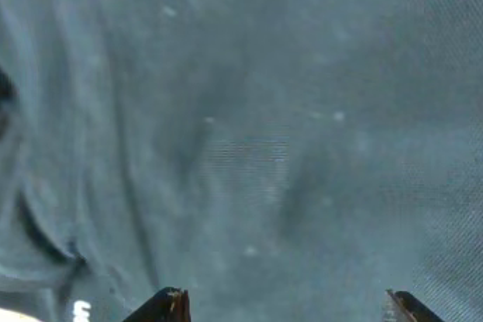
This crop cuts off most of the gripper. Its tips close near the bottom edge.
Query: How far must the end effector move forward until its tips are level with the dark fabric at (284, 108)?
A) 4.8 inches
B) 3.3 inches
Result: B
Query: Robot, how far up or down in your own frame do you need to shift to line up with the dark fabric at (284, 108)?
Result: 0.5 inches up
